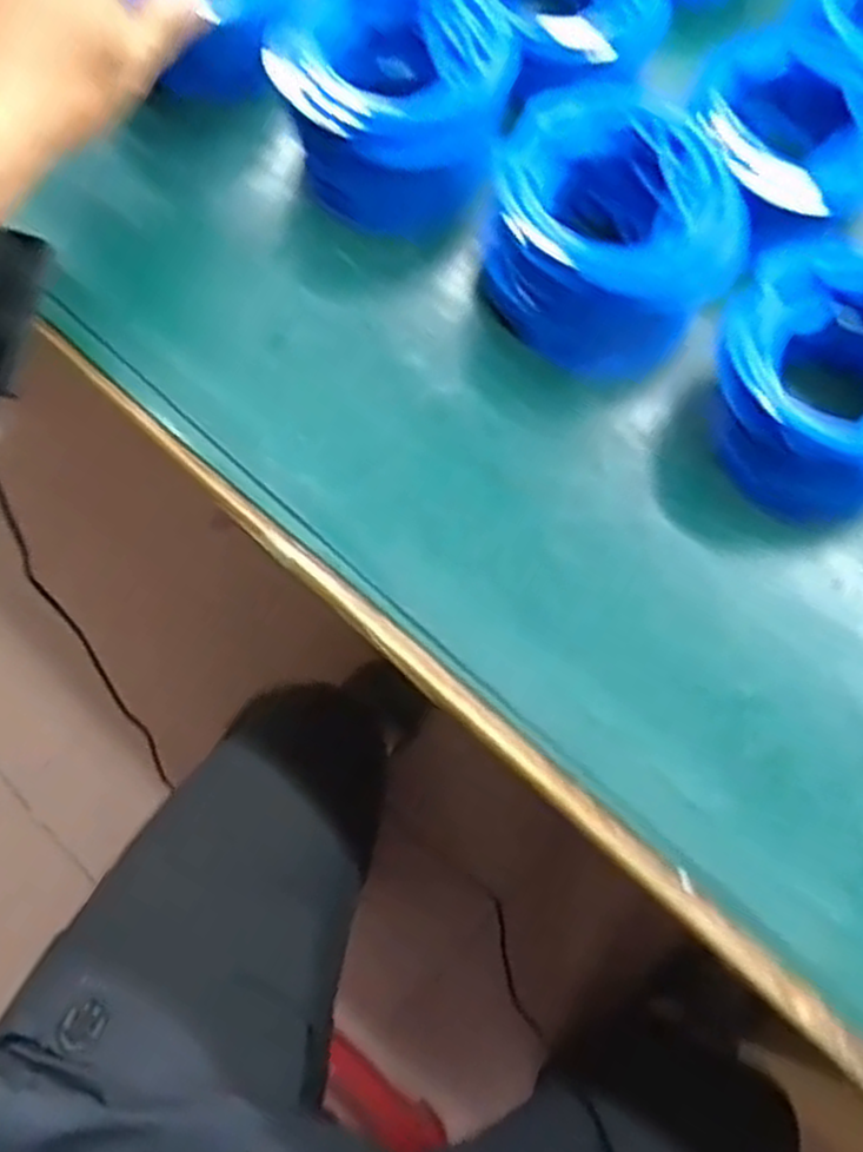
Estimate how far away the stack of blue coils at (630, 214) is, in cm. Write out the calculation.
Edge pixels: (613, 82), (613, 381)
Real span ~ 13.9 cm
Apparent span = 381 - 82 = 299 px
Focal length ~ 940 px
Depth = focal length * real span / apparent span = 940 * 13.9 / 299 = 43.7 cm
